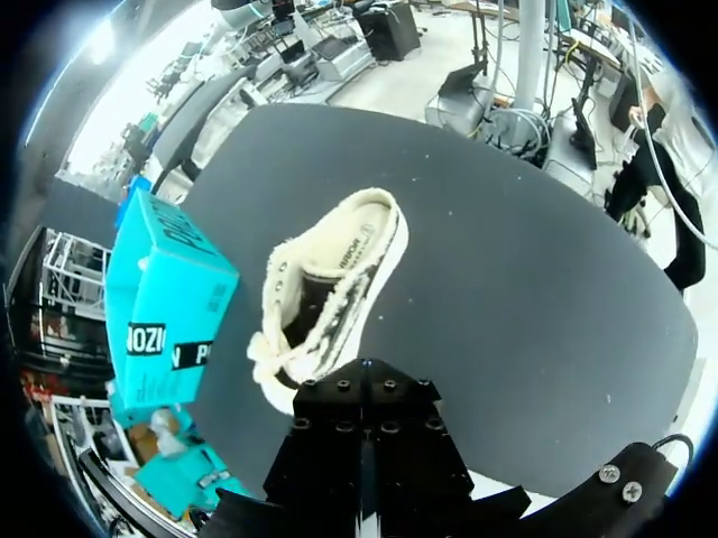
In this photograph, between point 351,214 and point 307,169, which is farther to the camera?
point 307,169

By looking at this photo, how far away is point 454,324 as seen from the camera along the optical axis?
22.6 cm

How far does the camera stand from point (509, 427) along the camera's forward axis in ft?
0.588

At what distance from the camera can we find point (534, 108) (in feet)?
2.180

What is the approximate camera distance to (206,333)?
30.6 centimetres

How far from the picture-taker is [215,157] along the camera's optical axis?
476mm

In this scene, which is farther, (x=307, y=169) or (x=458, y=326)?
(x=307, y=169)

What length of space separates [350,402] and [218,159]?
643mm

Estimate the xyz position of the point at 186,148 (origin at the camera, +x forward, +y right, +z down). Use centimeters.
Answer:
(75.7, -85.9, -60.9)

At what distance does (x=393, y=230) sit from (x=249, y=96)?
1.305m

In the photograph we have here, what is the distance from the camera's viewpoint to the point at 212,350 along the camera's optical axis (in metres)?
0.323

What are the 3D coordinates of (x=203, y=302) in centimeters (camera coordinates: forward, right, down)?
(28.3, -23.7, 3.7)

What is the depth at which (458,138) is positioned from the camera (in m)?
0.271

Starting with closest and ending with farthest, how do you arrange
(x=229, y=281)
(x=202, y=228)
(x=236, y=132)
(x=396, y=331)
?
(x=396, y=331)
(x=229, y=281)
(x=202, y=228)
(x=236, y=132)

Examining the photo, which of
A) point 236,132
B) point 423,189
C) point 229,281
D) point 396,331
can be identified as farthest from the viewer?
point 236,132

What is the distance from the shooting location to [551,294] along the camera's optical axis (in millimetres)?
198

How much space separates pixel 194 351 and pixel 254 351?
0.664ft

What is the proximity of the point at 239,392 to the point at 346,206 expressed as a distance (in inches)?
12.04

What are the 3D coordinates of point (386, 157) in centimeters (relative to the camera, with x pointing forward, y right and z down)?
(29.7, 2.7, -16.4)

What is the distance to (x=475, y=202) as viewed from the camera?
0.808 feet

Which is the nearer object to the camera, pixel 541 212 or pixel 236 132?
pixel 541 212

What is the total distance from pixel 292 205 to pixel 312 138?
140mm

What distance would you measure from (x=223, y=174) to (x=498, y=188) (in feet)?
1.758
